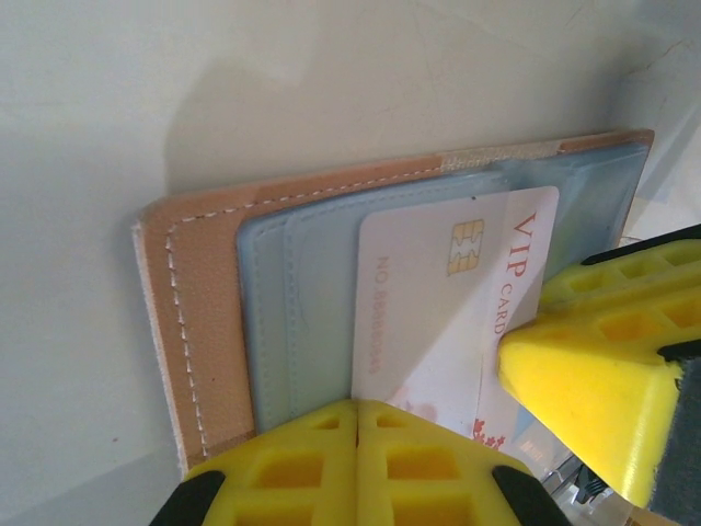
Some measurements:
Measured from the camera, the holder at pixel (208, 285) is 6.3 cm away.
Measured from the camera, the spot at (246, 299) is 6.7 cm away.
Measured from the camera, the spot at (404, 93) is 7.7 cm away.
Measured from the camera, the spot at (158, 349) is 6.3 cm away.
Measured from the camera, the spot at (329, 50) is 6.5 cm away.
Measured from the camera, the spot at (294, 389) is 8.0 cm away.
